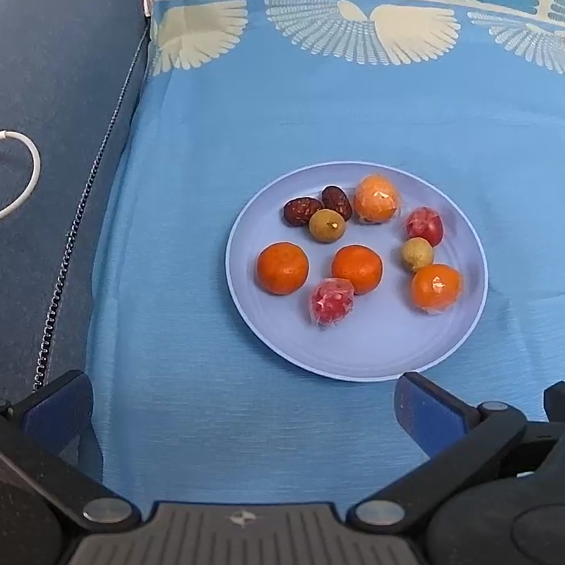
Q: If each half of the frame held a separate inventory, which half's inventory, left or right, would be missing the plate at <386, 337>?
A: left
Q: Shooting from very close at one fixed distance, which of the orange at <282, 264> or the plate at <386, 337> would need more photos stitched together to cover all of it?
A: the plate
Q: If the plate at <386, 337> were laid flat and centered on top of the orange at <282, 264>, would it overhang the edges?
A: yes
